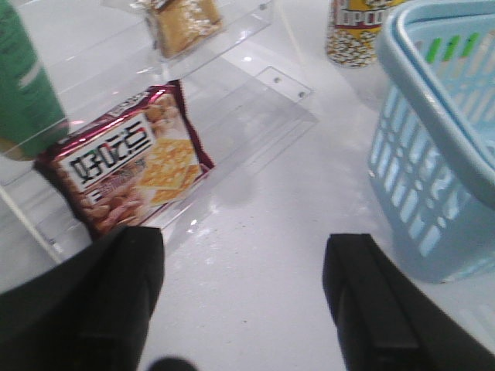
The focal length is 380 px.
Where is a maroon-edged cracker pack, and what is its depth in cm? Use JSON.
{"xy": [131, 159], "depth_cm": 35.1}
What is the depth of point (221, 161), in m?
0.47
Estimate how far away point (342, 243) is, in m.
0.11
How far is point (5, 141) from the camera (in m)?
0.32
